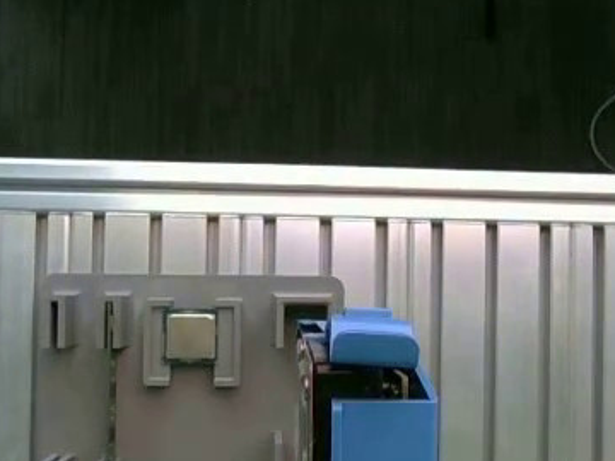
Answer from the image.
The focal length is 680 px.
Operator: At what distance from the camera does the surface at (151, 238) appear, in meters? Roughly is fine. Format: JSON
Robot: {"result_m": 0.5}
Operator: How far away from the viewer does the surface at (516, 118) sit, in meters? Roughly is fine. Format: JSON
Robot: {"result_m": 1.3}
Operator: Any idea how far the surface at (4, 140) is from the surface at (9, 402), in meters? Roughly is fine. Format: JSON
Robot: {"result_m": 1.0}
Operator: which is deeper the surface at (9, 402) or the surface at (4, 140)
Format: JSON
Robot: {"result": "surface at (4, 140)"}
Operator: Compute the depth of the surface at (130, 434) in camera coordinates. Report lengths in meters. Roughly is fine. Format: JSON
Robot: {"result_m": 0.5}
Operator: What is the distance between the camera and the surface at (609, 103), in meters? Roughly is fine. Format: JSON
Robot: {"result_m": 1.3}
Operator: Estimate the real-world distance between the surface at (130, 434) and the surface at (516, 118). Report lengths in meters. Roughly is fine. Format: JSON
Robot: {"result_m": 1.1}
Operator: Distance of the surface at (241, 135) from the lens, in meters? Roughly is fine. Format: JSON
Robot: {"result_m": 1.3}
